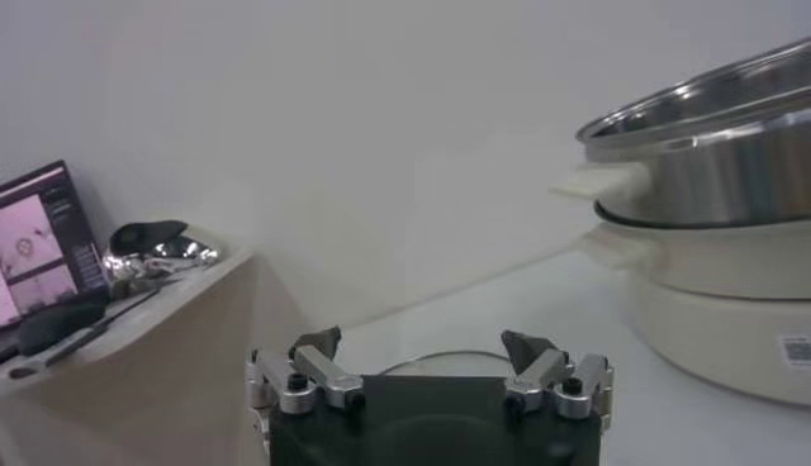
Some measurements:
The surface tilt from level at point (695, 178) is 90°.
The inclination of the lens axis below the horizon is 12°.
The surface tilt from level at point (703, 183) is 90°.
